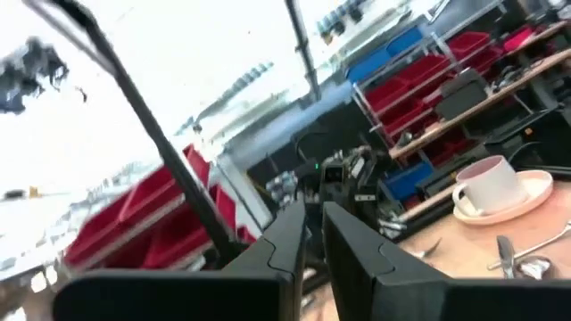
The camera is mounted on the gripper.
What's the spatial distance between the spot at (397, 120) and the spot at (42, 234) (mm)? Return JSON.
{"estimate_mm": 4462}
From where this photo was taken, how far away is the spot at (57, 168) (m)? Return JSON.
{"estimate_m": 3.088}
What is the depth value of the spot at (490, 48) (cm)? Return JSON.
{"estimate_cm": 355.6}
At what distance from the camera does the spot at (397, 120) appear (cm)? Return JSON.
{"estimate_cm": 328.7}
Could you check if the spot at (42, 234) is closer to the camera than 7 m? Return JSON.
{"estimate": true}
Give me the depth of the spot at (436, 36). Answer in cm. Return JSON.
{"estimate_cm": 372.5}
